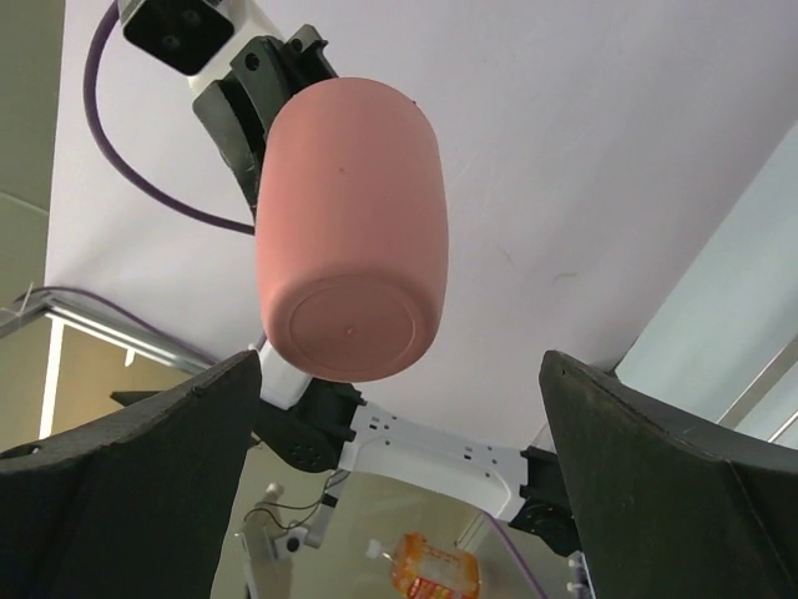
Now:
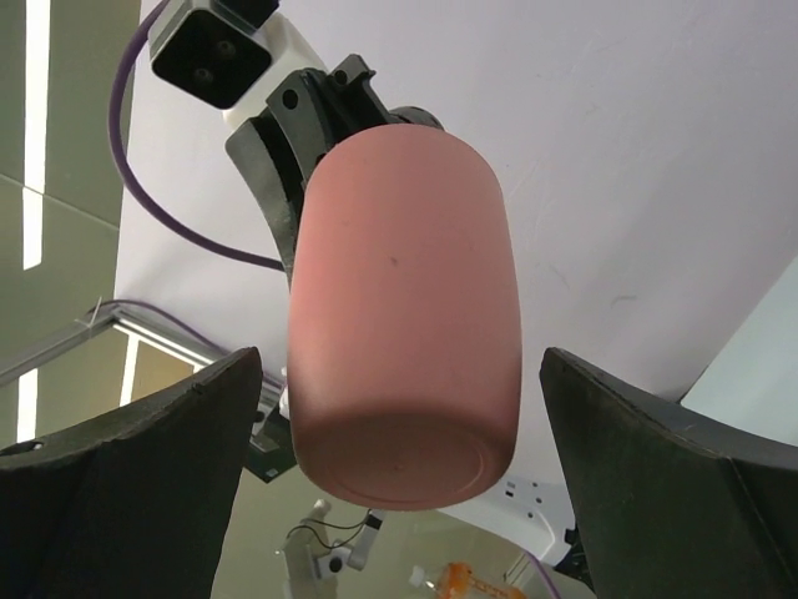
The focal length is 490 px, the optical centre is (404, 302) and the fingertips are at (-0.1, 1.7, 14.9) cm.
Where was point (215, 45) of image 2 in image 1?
[181, 14]
